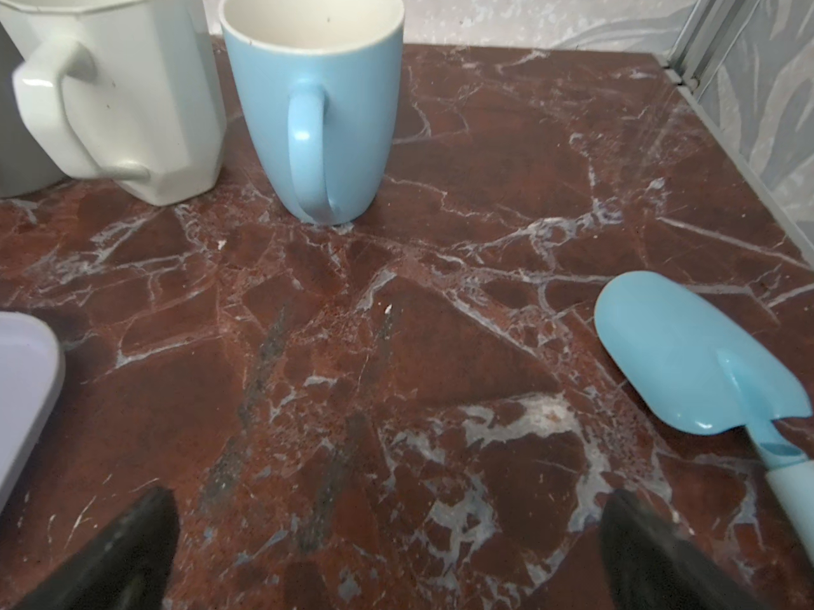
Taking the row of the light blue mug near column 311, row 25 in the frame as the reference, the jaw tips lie below it.
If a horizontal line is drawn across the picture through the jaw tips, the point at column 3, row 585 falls below it.
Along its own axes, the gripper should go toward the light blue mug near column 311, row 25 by 1 inch to the left and 4 inches up.
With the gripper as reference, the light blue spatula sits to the right.
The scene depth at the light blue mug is 9 inches.
